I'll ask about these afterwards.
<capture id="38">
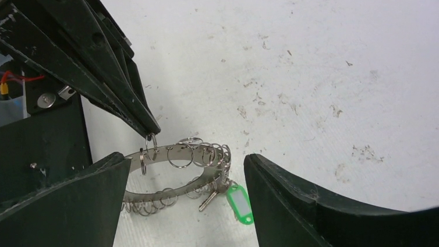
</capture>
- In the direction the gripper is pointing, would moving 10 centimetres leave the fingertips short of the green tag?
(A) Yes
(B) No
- B
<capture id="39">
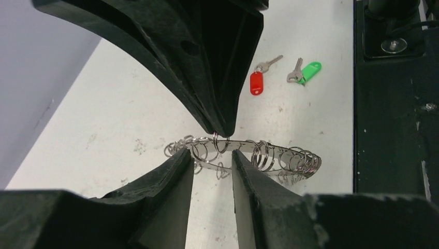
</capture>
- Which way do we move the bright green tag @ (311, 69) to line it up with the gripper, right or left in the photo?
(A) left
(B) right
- A
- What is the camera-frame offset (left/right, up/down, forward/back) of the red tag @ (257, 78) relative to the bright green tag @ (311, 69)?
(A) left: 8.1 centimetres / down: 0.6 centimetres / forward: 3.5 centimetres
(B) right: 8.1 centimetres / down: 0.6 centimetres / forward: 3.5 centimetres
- A
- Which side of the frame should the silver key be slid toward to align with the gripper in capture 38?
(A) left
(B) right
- A
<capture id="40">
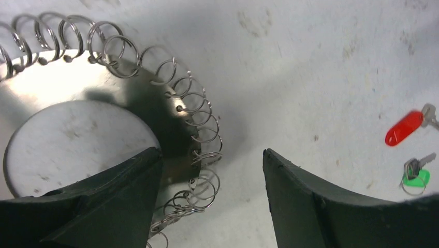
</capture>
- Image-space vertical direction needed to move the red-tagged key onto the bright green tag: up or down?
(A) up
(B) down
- B
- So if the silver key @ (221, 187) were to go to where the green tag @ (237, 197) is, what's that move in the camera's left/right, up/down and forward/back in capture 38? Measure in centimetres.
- right: 1.9 centimetres / down: 1.1 centimetres / back: 0.4 centimetres
